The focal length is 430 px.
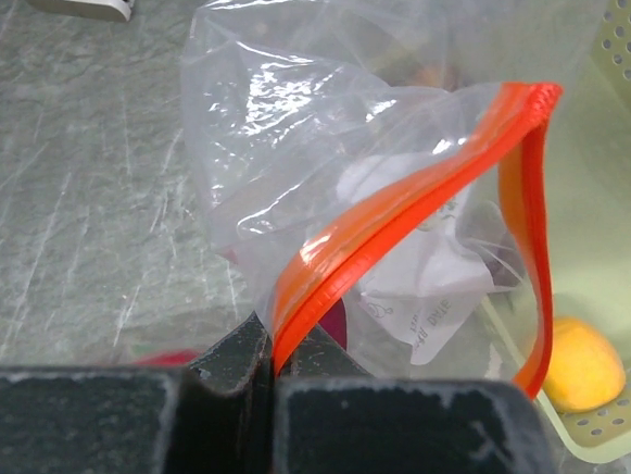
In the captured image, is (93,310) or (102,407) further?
(93,310)

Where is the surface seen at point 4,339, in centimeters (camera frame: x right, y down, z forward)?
(-29.3, 9.7, 38.7)

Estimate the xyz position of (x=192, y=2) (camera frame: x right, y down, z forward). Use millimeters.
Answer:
(-118, -224, 406)

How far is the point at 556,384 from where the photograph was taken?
285 millimetres

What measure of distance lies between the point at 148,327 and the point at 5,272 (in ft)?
0.507

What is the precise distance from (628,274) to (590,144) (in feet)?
0.359

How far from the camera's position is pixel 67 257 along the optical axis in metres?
0.390

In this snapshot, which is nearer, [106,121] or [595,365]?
[595,365]

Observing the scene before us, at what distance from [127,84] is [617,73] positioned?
42.6 cm

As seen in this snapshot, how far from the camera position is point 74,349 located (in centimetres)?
38.0

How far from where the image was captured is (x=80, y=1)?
1.278ft

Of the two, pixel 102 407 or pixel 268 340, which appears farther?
pixel 268 340

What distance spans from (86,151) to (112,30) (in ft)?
0.400

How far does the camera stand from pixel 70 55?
1.353 ft

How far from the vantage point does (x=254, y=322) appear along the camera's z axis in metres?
0.108

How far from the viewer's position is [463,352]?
1.139 ft

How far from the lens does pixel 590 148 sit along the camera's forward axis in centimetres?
35.3
